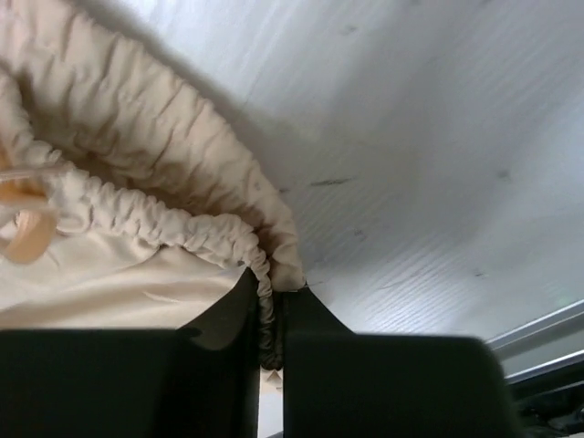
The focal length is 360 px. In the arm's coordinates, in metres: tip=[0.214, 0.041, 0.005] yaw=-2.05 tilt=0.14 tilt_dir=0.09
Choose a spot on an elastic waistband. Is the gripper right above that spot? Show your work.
Elastic waistband: pixel (156, 224)
Where the gripper would land: (277, 264)
Offset right in the picture: about -0.035 m
Offset up in the picture: about 0.038 m
Picture right, in the arm's axes = (cos(yaw), sin(yaw)) = (cos(-2.05), sin(-2.05)) = (-0.461, -0.887)
Picture up, in the arm's axes = (-sin(yaw), cos(yaw)) = (0.887, -0.461)
Move = offset right * picture right + offset up * picture up = -0.035 * (-0.461, -0.887) + 0.038 * (0.887, -0.461) = (0.050, 0.014) m
Target = tip + move = (0.214, 0.041) + (0.050, 0.014) = (0.264, 0.055) m
Length of the move = sqrt(0.050^2 + 0.014^2) = 0.052 m
Lined up (within 0.02 m)? 0.052 >= 0.02, so no
